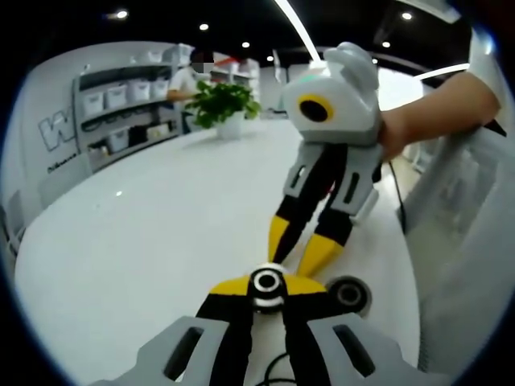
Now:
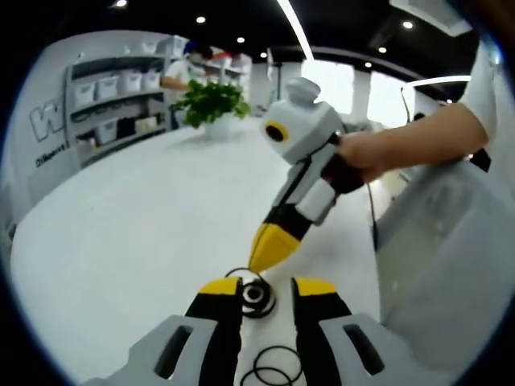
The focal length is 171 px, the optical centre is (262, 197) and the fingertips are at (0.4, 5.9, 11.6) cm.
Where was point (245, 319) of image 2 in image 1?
[256, 319]
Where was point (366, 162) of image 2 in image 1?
[388, 138]
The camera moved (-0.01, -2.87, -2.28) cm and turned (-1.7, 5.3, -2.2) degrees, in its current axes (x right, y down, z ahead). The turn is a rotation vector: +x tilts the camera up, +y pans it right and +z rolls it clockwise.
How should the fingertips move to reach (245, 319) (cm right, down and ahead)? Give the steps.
In image 1: (256, 319)
Lens distortion: too large to triangulate
Estimated depth ~ 13.7 cm
Right of the camera ~ -1.8 cm
Down from the camera ~ 12.1 cm
From the fingertips = (right, down, depth) - fingertips = (-1.8, 12.1, 13.7) - (0.4, 5.9, 11.6) = (-2.2, 6.2, 2.1) cm
Would the fingertips close on that exact spot? no
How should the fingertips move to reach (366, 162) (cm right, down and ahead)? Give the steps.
In image 1: (388, 138)
Lens distortion: too large to triangulate
Estimated depth ~ 15.9 cm
Right of the camera ~ 11.3 cm
Down from the camera ~ -3.8 cm
From the fingertips = (right, down, depth) - fingertips = (11.3, -3.8, 15.9) - (0.4, 5.9, 11.6) = (10.9, -9.7, 4.3) cm
Would the fingertips close on that exact spot? no
